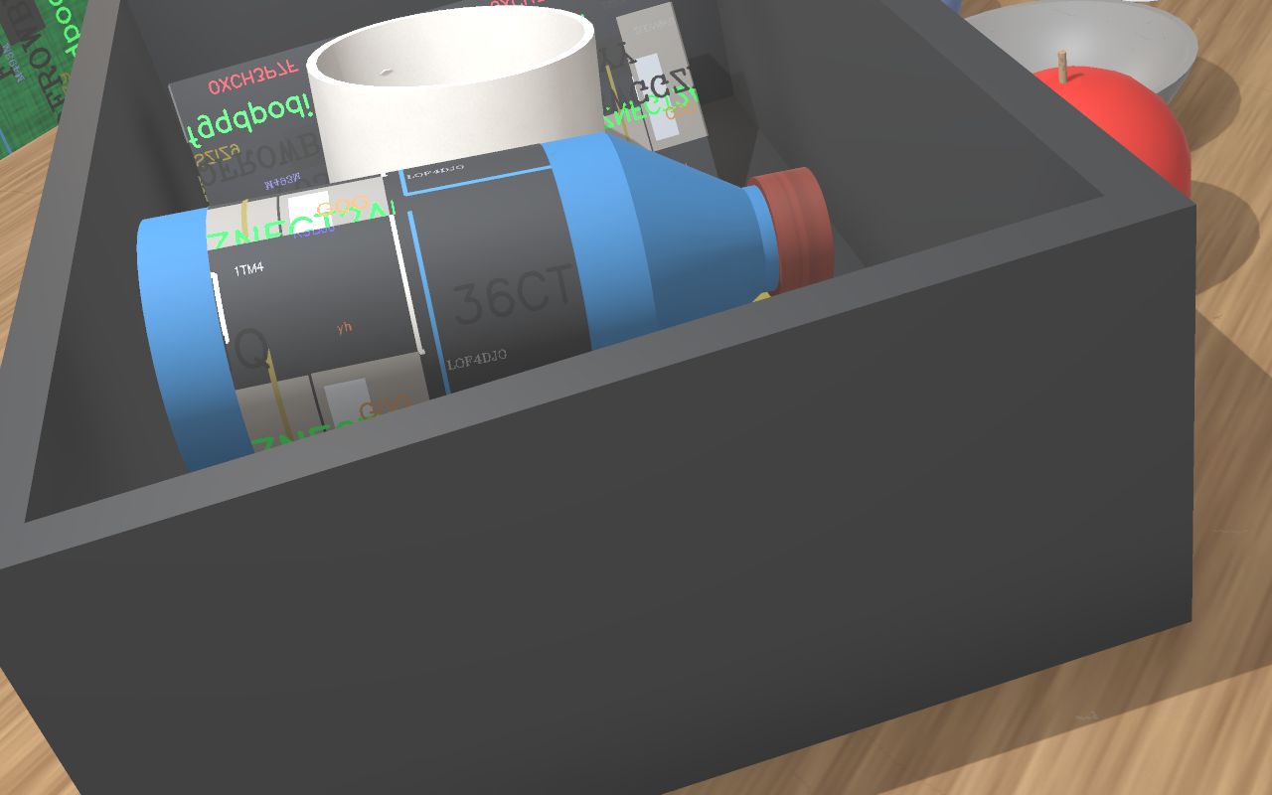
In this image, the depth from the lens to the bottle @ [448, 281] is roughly 326mm.
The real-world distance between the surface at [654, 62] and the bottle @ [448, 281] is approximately 264mm.
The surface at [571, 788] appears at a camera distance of 360mm.
